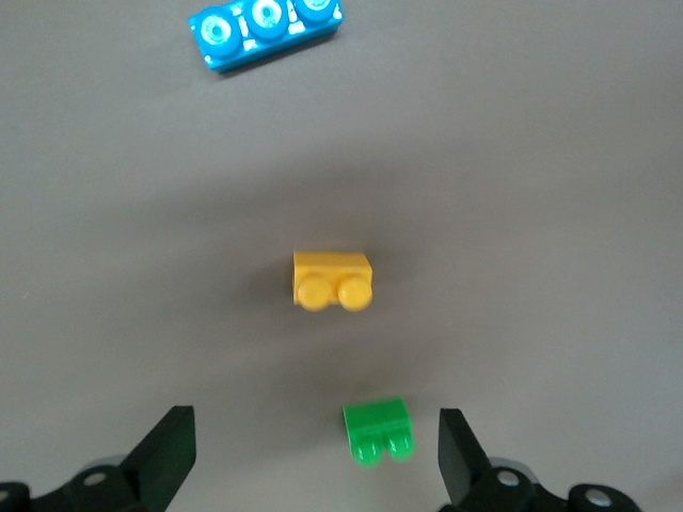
Suppose someone mistakenly exchanged the positions of the blue three-stud brick seen at (x=238, y=32) and the green two-stud brick seen at (x=378, y=426). Would the blue three-stud brick seen at (x=238, y=32) end up on the left or right of the green two-stud brick seen at (x=378, y=426) from this camera's view? -> right
If the green two-stud brick seen at (x=378, y=426) and the blue three-stud brick seen at (x=238, y=32) swapped places, which one would move leftward in the picture, the green two-stud brick seen at (x=378, y=426) or the blue three-stud brick seen at (x=238, y=32)? -> the green two-stud brick
In a depth map from this camera where larger values mean farther, would the green two-stud brick seen at (x=378, y=426) have a smaller value than the blue three-stud brick seen at (x=238, y=32)? -> no
